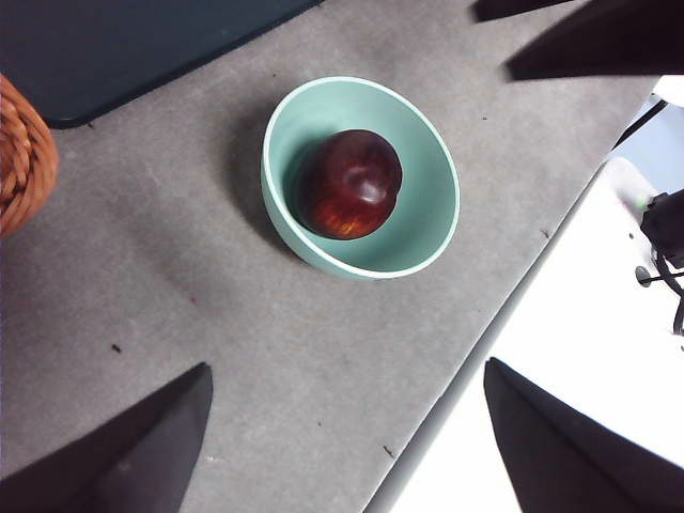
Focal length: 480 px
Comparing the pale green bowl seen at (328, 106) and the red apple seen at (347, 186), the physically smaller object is the red apple.
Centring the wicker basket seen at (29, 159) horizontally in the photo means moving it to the right.
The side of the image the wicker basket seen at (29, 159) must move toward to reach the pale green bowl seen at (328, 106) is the right.
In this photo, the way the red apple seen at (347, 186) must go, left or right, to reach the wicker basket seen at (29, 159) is left.
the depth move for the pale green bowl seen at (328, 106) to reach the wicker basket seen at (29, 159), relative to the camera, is closer
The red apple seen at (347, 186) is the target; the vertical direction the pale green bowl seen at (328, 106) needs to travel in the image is down.
